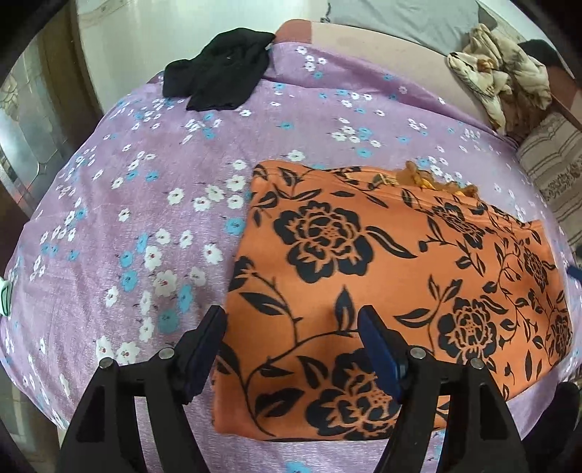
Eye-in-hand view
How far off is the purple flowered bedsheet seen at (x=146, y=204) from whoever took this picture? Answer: 217mm.
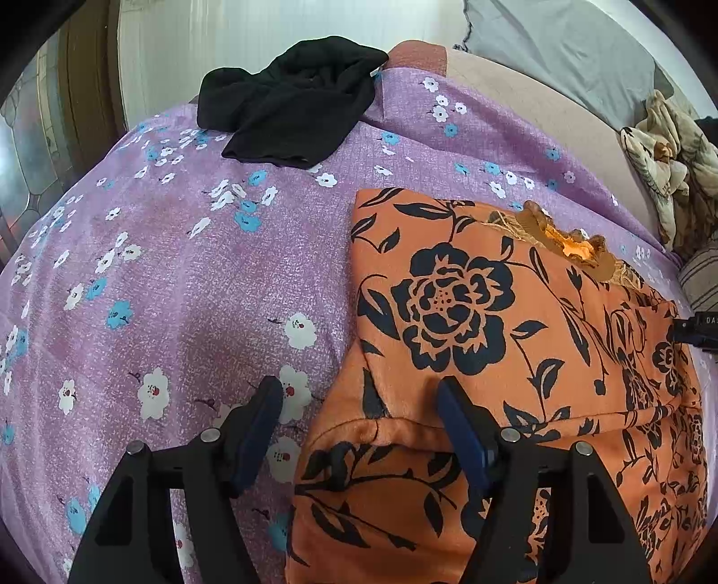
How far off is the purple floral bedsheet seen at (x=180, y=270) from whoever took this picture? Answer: 149mm.
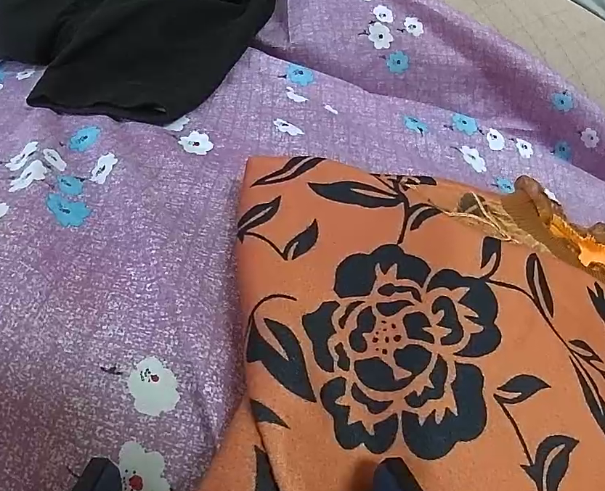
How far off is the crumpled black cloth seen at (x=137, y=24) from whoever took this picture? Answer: 295mm.
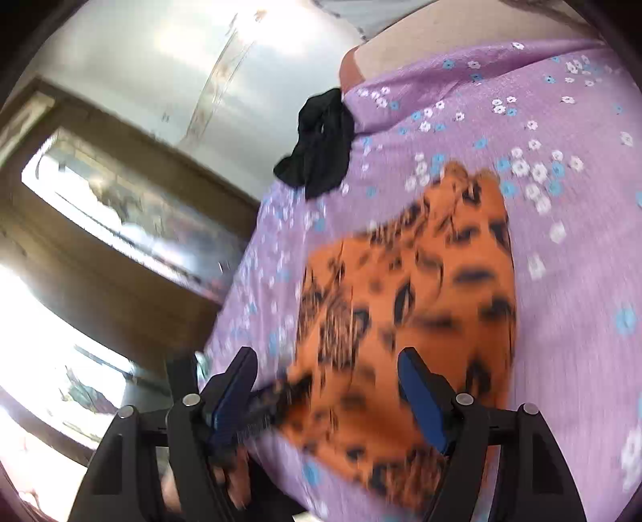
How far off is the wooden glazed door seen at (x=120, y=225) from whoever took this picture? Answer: 792mm.
